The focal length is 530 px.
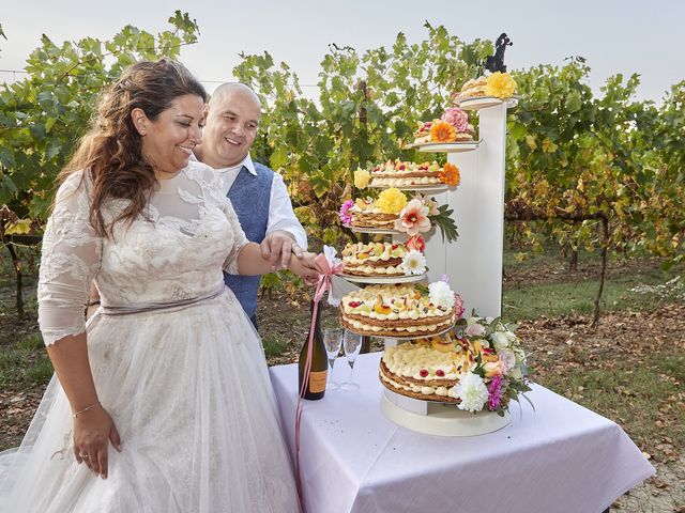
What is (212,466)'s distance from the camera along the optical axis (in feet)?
5.69

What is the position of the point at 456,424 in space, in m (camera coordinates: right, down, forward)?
(0.40, 0.59, 1.86)

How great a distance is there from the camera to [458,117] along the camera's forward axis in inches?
95.4

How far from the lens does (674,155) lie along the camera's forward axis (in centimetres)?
683

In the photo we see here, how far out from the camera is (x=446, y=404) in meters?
1.96

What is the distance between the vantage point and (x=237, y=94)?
245cm

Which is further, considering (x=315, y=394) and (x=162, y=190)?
(x=315, y=394)

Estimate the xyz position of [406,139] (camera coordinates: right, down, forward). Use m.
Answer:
(0.55, -1.01, 4.59)

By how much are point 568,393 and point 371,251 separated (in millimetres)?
3726

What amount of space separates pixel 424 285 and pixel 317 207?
2.94m

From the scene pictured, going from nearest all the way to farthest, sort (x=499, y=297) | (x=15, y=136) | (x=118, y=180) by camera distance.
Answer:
(x=118, y=180)
(x=499, y=297)
(x=15, y=136)

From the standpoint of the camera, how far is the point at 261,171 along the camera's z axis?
9.09ft

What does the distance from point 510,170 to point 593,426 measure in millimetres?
4717

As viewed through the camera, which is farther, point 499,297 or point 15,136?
point 15,136

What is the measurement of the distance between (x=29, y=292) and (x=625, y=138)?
31.2 ft

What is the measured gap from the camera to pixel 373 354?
2838 millimetres

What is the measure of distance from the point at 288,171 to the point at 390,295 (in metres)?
2.66

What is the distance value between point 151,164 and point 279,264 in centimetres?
63

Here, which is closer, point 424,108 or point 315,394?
point 315,394

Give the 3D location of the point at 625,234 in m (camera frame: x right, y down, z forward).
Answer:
(4.78, -0.37, 8.98)

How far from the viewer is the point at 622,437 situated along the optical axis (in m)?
1.97

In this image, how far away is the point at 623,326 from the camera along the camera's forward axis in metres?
7.22

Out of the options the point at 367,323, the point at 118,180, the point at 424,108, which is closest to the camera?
the point at 118,180
